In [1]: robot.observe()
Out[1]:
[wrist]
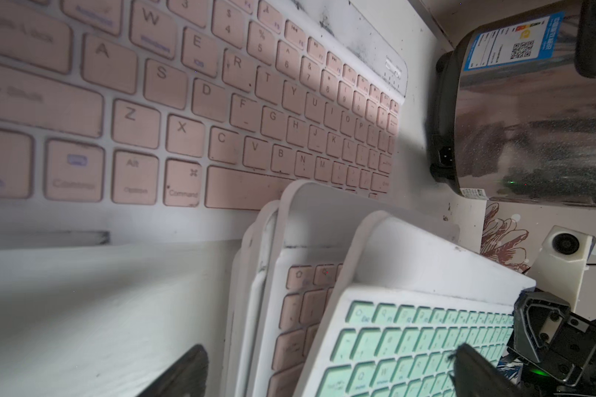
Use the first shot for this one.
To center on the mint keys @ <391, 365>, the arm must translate right.
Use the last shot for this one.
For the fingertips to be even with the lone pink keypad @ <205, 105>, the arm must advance 5.9 cm.
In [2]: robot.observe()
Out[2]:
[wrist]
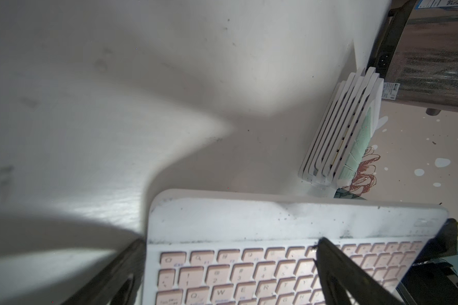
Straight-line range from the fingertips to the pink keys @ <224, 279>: 2.7 cm.
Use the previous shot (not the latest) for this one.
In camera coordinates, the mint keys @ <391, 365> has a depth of 12.1 cm.
